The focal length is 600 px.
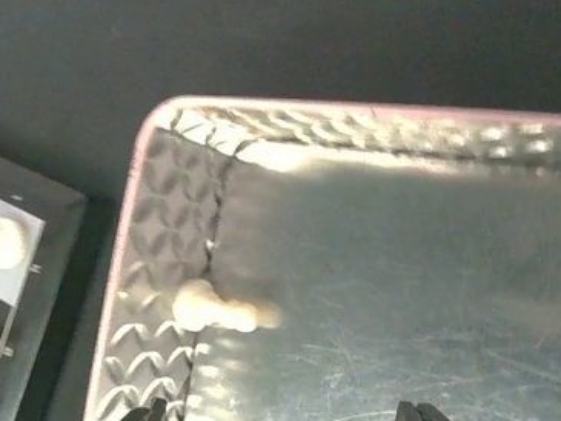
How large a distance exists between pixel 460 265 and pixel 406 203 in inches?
0.88

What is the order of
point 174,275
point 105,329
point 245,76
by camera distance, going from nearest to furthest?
point 105,329
point 174,275
point 245,76

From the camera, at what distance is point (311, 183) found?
18.2 centimetres

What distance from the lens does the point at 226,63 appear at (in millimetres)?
202

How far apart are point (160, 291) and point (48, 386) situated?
0.257ft

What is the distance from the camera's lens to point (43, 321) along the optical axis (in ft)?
0.667

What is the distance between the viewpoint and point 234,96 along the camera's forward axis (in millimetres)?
200

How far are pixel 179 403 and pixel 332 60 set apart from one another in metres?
0.117

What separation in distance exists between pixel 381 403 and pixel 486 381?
0.029m

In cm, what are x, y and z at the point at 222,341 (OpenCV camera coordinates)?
(-1.8, 4.1, 18.8)

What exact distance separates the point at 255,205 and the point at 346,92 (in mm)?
44

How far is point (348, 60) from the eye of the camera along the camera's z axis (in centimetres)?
18.4

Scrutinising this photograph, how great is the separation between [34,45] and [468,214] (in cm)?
18.3

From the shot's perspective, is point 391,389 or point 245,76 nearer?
point 391,389

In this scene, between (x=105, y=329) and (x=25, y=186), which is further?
(x=25, y=186)

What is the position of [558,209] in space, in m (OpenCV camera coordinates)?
(0.070, 0.000, 0.153)

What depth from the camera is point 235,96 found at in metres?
0.199

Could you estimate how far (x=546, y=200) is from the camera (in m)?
0.154

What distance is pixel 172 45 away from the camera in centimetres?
21.3

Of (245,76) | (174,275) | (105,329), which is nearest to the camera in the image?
(105,329)

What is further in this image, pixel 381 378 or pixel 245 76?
pixel 245 76

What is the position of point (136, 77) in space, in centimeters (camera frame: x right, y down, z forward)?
(-5.2, -4.8, 21.8)

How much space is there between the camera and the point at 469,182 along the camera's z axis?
162 mm
